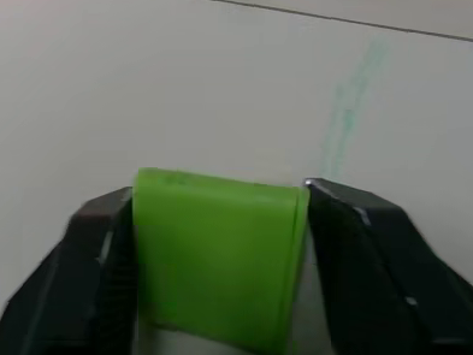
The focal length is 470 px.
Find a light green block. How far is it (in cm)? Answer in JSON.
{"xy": [214, 262], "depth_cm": 8.4}
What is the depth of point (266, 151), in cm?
11.9
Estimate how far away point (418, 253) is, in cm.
6.5
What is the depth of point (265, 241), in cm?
8.1
